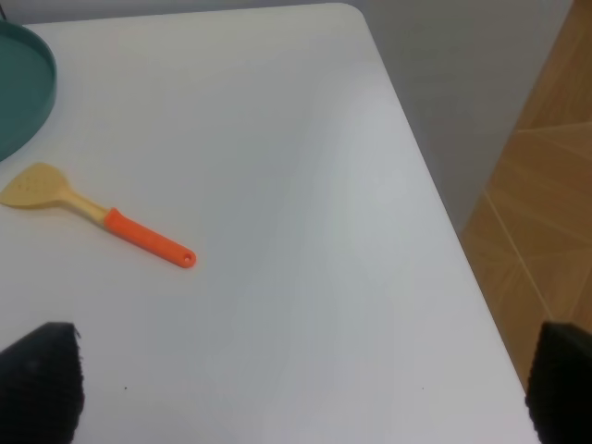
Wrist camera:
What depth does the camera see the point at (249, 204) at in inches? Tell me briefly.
The depth is 18.8 inches.
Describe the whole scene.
A mostly bare white table holds a spatula with a yellow head and an orange handle, and part of a round dark green object shows at the upper left. A brown wood-patterned floor is visible to the right of the table. Dark gripper tips poke in at the lower left and lower right corners.
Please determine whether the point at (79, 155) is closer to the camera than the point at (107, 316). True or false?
False
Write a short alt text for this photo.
A toy-like spatula lies on a white tabletop beside part of a round green object.
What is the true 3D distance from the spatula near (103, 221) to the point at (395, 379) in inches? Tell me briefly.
Straight line: 10.0 inches.
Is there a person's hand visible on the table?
No, there isn't.
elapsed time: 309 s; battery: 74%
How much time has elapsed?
309 s
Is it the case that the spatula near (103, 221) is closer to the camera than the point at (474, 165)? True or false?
True
